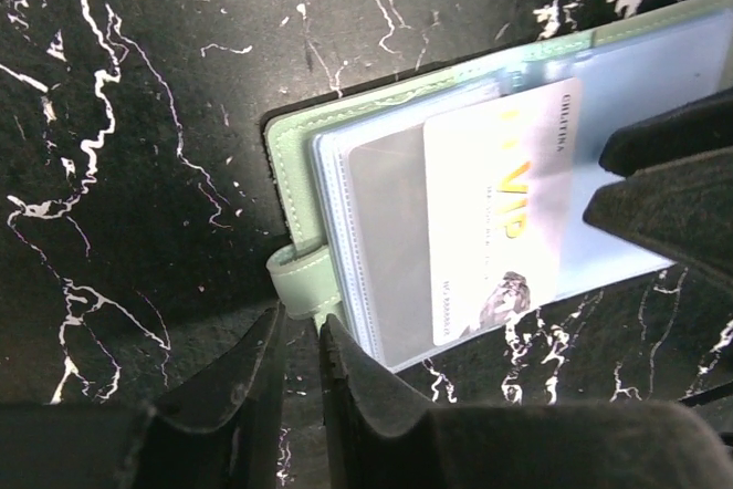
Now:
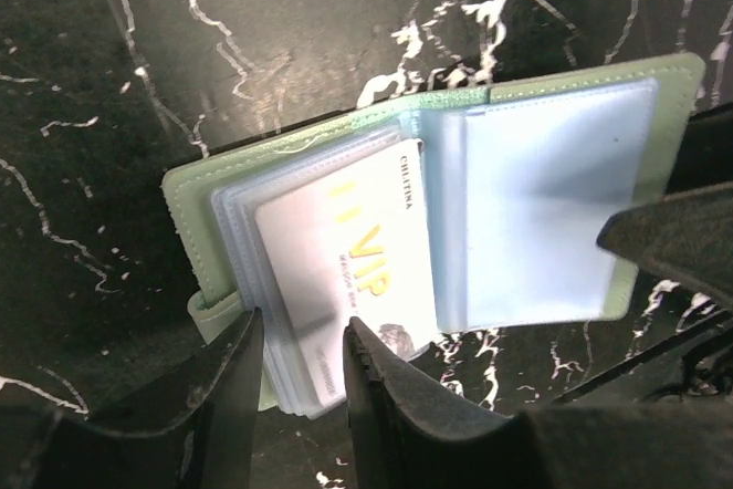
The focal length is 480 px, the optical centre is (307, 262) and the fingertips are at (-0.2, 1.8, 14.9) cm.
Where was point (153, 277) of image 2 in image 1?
[263, 218]
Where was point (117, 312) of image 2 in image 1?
[223, 249]
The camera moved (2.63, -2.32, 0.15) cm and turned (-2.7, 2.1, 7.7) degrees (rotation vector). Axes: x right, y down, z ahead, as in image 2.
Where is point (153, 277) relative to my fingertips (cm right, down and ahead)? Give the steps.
Match in image 1: (263, 218)
Lens distortion: small
Without the rotation = (263, 218) rotated by (2.7, -2.1, -7.7) degrees = (238, 202)
Disparity in x = 238 - 153 = 85 px
Pixels from centre = 238 - 307 = -69 px
Depth = (focal length * move right - pixels from centre * move ahead) / disparity = (480 * 2.63 - (-69) * 0.15) / 85 = (1262.4 - (-10.35)) / 85 = 1272.75 / 85 = 15.0 cm
Right of the camera = (x - centre x) * depth / focal length = (153 - 307) * 15.0 / 480 = -4.8 cm
Down from the camera = (y - centre y) * depth / focal length = (277 - 262) * 15.0 / 480 = 0.5 cm
Offset = (right, down, depth) - fingertips = (-4.8, 0.5, 15.0) - (-0.2, 1.8, 14.9) = (-4.6, -1.3, 0.1) cm
Between the fingers? maybe
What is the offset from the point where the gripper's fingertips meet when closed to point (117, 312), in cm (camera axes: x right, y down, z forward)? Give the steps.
Match in image 1: (223, 249)
Lens distortion: small
Without the rotation = (223, 249) rotated by (2.7, -2.1, -7.7) degrees = (202, 239)
Disparity in x = 202 - 117 = 85 px
Pixels from centre = 202 - 307 = -105 px
Depth = (focal length * move right - pixels from centre * move ahead) / disparity = (480 * 2.63 - (-105) * 0.15) / 85 = (1262.4 - (-15.75)) / 85 = 1278.15 / 85 = 15.0 cm
Right of the camera = (x - centre x) * depth / focal length = (117 - 307) * 15.0 / 480 = -5.9 cm
Down from the camera = (y - centre y) * depth / focal length = (312 - 262) * 15.0 / 480 = 1.6 cm
Offset = (right, down, depth) - fingertips = (-5.9, 1.6, 15.0) - (-0.2, 1.8, 14.9) = (-5.7, -0.2, 0.1) cm
Between the fingers? no
